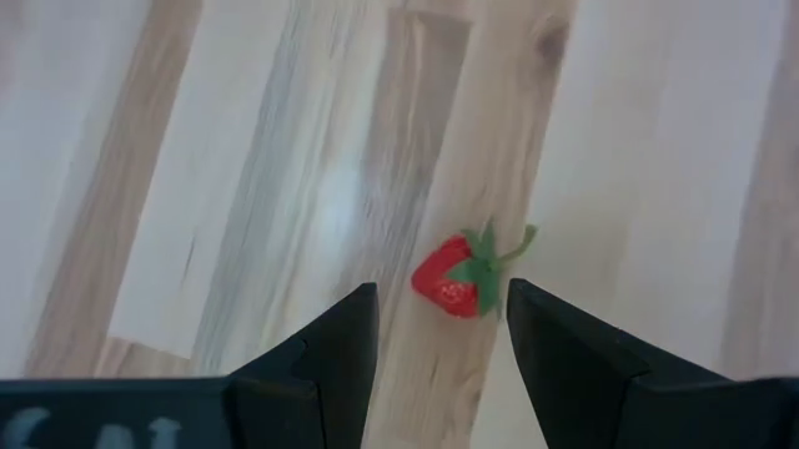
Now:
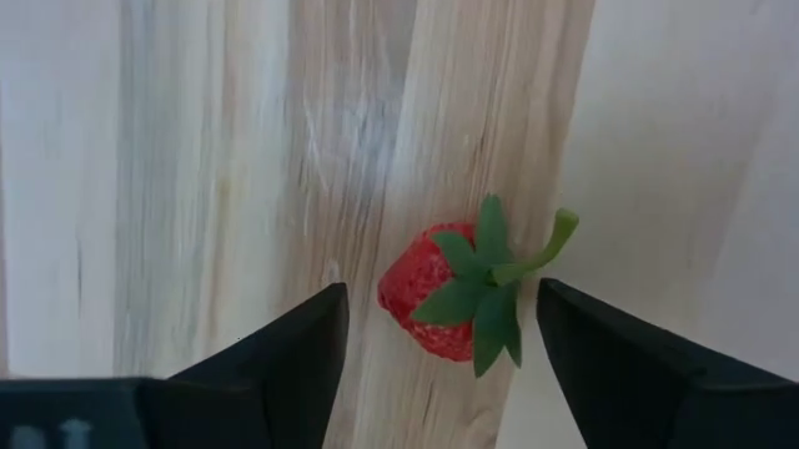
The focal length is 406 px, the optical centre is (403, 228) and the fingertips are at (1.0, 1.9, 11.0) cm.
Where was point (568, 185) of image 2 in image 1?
[533, 218]
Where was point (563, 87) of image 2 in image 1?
[530, 166]
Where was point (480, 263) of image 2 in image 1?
[479, 259]
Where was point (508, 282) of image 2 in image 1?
[497, 269]
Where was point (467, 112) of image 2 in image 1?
[475, 175]
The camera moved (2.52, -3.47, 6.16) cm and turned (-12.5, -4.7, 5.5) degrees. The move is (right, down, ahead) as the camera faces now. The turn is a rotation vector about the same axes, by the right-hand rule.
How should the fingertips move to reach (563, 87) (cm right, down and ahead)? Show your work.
In image 1: (530, 166)
Lens distortion: small
Corrected for the turn = (530, 166) rotated by (12.5, 4.7, -5.5) degrees = (566, 52)
Disparity in y = 52 - 87 = -35 px
Pixels from centre = 52 - 228 = -176 px
Depth = (focal length * move down - pixels from centre * move ahead) / disparity = (406 * (-3.47) - (-176) * 6.16) / (-35) = (-1408.82 - (-1084.16)) / (-35) = -324.66 / (-35) = 9.3 cm
Right of the camera = (x - centre x) * depth / focal length = (563 - 403) * 9.3 / 406 = 3.7 cm
Down from the camera = (y - centre y) * depth / focal length = (87 - 228) * 9.3 / 406 = -3.2 cm
From the fingertips = (right, down, depth) - fingertips = (3.7, -3.2, 9.3) - (1.0, 1.9, 11.0) = (2.7, -5.1, -1.7) cm
Between the fingers? no
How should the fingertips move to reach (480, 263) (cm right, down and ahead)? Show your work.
In image 1: (479, 259)
Lens distortion: small
Corrected for the turn = (479, 259) rotated by (12.5, 4.7, -5.5) degrees = (513, 160)
Disparity in y = 160 - 263 = -103 px
Pixels from centre = 160 - 228 = -68 px
Depth = (focal length * move down - pixels from centre * move ahead) / disparity = (406 * (-3.47) - (-68) * 6.16) / (-103) = (-1408.82 - (-418.88)) / (-103) = -989.94 / (-103) = 9.6 cm
Right of the camera = (x - centre x) * depth / focal length = (480 - 403) * 9.6 / 406 = 1.8 cm
Down from the camera = (y - centre y) * depth / focal length = (263 - 228) * 9.6 / 406 = 0.8 cm
From the fingertips = (right, down, depth) - fingertips = (1.8, 0.8, 9.6) - (1.0, 1.9, 11.0) = (0.8, -1.1, -1.4) cm
Between the fingers? maybe
